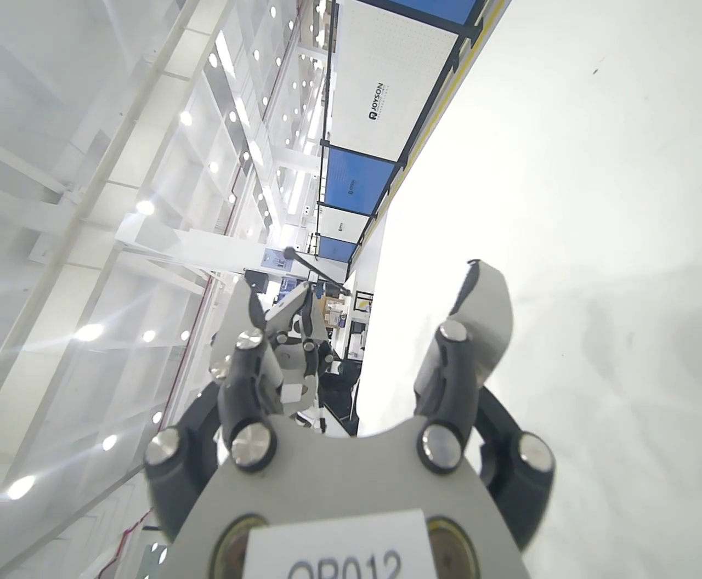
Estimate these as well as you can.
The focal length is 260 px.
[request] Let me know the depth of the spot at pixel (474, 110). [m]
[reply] around 0.33 m
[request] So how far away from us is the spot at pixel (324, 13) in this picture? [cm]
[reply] around 639 cm
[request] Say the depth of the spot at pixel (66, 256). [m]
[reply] around 3.84 m
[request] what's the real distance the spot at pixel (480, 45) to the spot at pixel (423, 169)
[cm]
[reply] around 198 cm
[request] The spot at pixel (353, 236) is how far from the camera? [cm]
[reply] around 477 cm
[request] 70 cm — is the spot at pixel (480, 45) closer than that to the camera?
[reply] no
